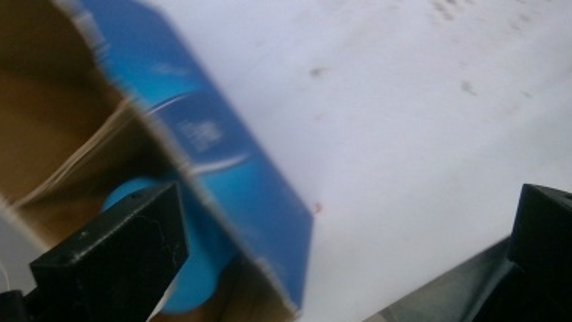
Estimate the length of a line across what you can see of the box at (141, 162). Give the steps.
True size ≈ 17.2 cm
Endpoints: (36, 242), (224, 101)
Apparent size = √((224 − 36)² + (242 − 101)²) = 235 px
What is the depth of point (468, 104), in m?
0.317
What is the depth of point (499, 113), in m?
0.319
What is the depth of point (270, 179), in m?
0.294
